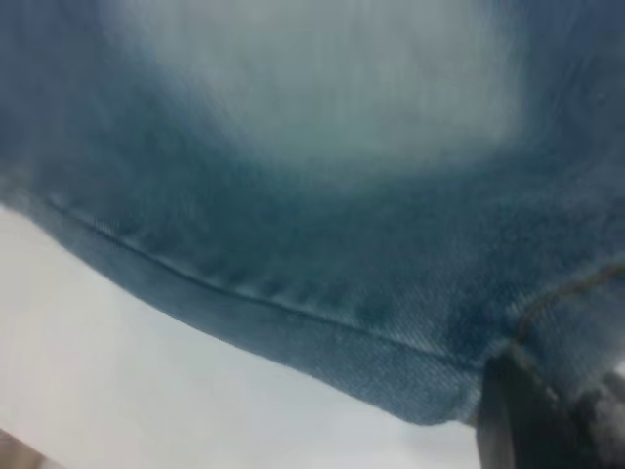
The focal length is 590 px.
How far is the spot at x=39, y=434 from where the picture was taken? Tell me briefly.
Somewhere near 280 mm.

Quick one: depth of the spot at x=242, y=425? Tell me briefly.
Approximately 259 mm.

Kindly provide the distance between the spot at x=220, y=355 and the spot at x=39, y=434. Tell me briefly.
approx 98 mm

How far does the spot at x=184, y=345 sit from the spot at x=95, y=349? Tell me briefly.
Looks like 44 mm.

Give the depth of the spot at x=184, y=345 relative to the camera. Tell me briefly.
The spot at x=184, y=345 sits about 263 mm away.

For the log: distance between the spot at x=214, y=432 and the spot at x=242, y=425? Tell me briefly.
14 mm

